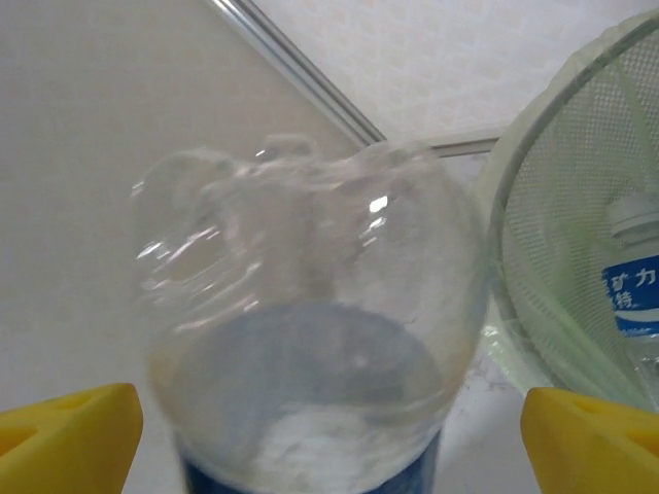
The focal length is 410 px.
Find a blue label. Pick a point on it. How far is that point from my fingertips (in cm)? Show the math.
Where the fingertips would meet: pixel (331, 406), depth: about 9.3 cm
Blue label: pixel (632, 283), depth: about 24.9 cm
Ahead = object depth - fingertip depth = 24.9 - 9.3 = 15.6 cm
Right of the fingertips: about 18.7 cm
Down from the fingertips: about -1.5 cm
Total distance = sqrt(ahead^2 + right^2 + down^2) = sqrt(15.6^2 + 18.7^2 + (-1.5)^2) = 24.4 cm
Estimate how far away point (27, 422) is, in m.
0.071
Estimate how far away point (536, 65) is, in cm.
51.8
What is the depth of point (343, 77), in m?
0.735
